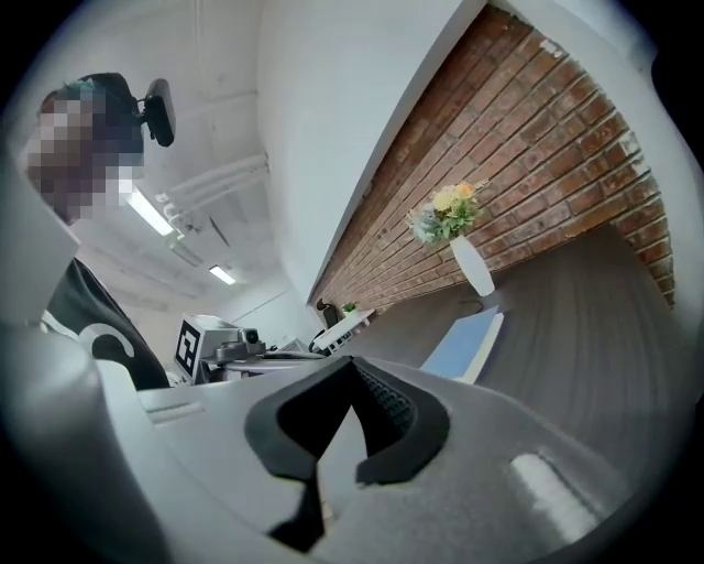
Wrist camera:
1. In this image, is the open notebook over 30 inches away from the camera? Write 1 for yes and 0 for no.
Open notebook not visible.
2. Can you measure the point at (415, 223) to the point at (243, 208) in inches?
113.4 inches.
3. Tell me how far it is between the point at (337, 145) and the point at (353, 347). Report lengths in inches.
41.2 inches.
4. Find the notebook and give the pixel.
(468, 345)
